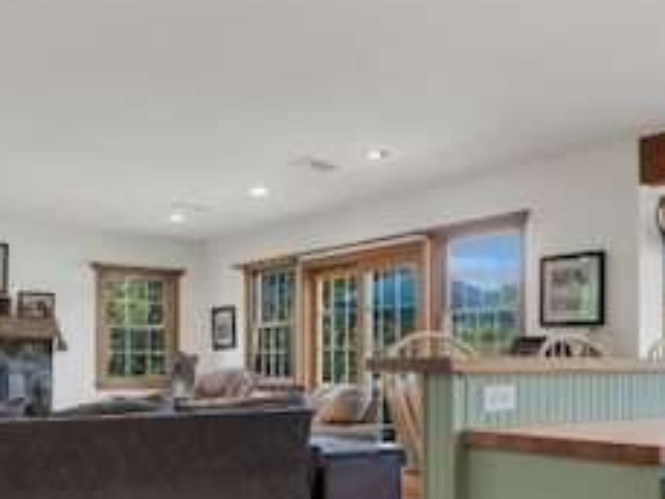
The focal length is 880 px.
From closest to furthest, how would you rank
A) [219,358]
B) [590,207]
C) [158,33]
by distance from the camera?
1. [158,33]
2. [590,207]
3. [219,358]

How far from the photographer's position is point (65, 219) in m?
9.02

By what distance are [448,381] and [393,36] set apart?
2.01 meters

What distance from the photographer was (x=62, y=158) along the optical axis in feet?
21.0

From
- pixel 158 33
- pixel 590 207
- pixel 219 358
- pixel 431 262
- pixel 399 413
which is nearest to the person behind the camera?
pixel 399 413

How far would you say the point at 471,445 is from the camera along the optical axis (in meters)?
2.24

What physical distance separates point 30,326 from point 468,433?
23.5ft

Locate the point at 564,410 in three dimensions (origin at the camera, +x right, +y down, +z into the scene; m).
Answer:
(0.66, 0.46, 2.41)

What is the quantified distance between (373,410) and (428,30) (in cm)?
348

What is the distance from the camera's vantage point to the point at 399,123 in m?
5.21

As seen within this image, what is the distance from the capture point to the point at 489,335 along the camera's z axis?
6.56 metres

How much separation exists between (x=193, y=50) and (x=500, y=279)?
10.2ft

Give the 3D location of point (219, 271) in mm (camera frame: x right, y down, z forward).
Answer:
(-1169, 277, 10234)

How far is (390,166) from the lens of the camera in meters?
6.37

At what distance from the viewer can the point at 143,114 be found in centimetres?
527

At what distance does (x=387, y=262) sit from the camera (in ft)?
25.3

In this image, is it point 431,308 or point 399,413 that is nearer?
point 399,413

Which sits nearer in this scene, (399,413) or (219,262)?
(399,413)

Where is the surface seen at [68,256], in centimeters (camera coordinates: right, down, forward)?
(-250, 12, 950)

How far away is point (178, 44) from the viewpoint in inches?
161

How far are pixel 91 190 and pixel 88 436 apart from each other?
3.70 m

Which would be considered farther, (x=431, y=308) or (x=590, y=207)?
(x=431, y=308)

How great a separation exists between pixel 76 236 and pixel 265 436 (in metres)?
5.61
